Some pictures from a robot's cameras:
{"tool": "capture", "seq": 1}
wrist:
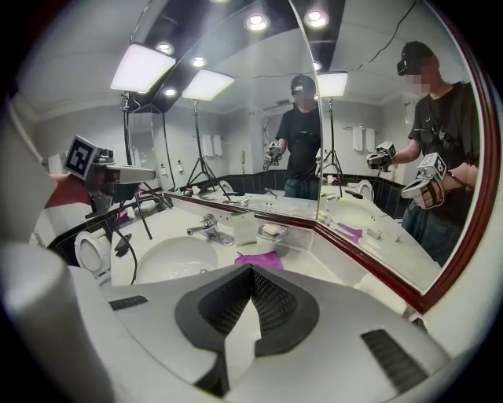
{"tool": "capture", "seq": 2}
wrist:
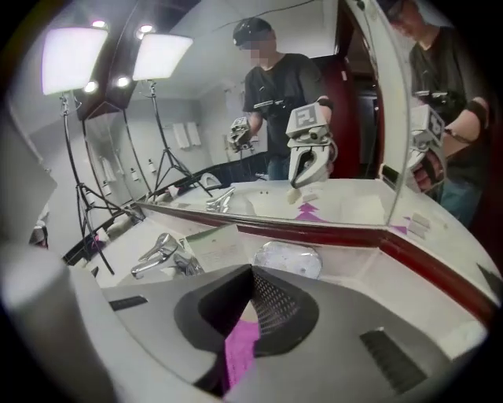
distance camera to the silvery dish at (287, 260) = 0.2 metres
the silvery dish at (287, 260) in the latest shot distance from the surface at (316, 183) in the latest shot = 0.5 metres
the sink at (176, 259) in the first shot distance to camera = 0.5 metres
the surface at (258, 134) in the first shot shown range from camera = 2.1 metres
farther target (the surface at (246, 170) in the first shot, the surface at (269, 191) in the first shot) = The surface at (269, 191) in the first shot
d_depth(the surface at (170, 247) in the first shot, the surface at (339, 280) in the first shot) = 0.3 metres
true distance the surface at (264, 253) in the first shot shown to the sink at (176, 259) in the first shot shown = 0.5 metres
